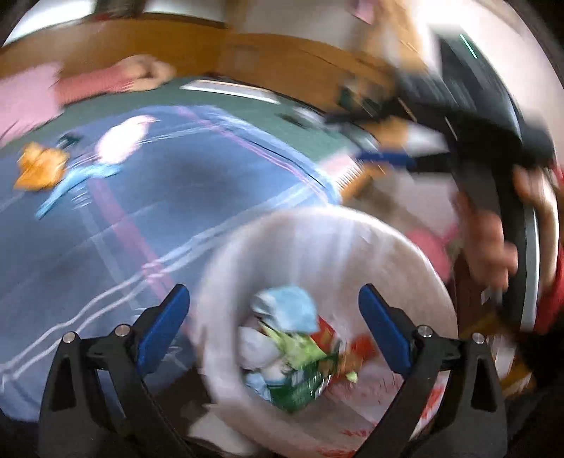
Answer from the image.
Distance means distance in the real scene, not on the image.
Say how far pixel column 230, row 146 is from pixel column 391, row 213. 116.7 centimeters
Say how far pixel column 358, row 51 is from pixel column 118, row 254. 136.2 centimeters
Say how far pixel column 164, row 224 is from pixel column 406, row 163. 26.8 centimeters
